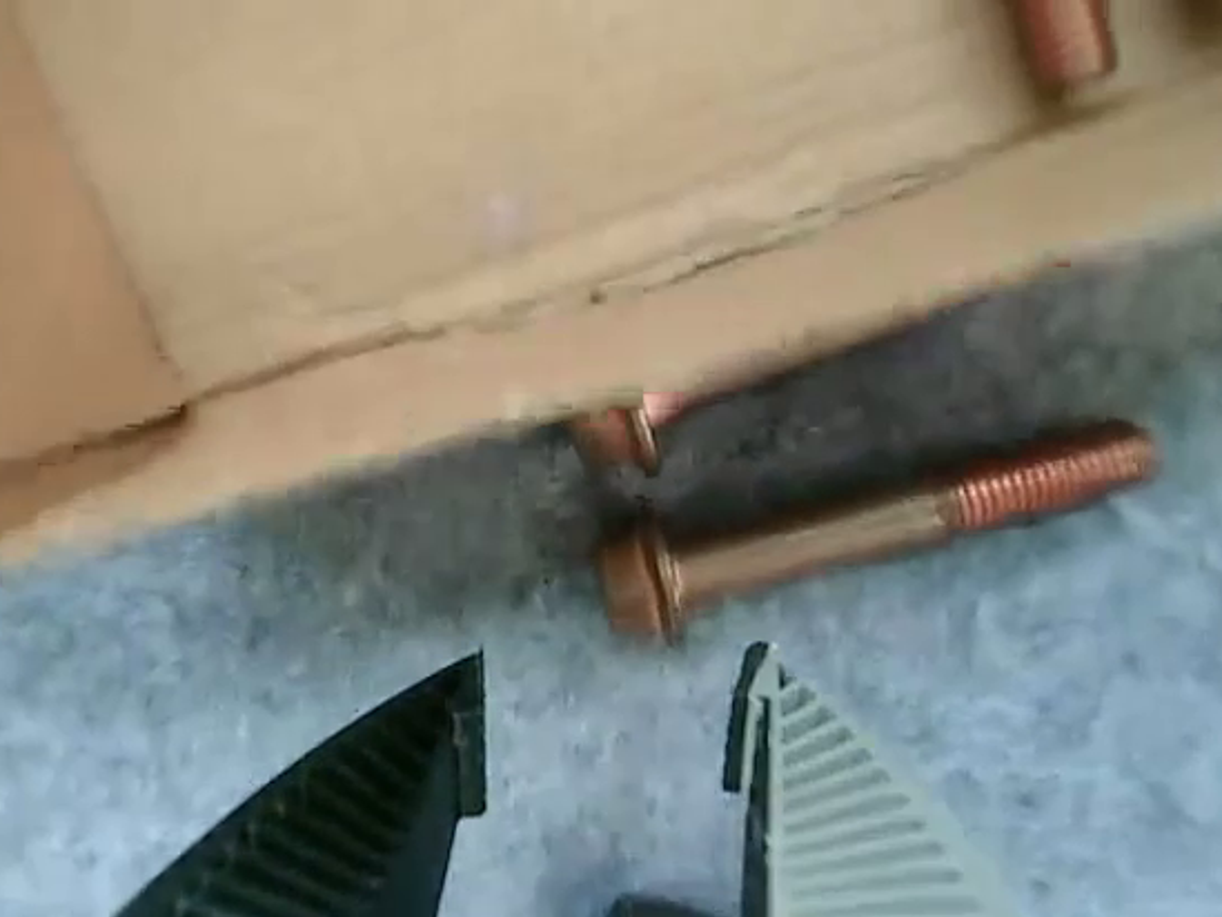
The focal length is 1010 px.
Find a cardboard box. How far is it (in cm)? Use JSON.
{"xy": [172, 261], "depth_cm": 12.6}
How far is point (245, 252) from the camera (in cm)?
12.6
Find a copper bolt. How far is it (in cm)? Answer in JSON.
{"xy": [657, 584], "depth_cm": 12.3}
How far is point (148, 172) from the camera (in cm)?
12.3
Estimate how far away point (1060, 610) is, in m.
0.14
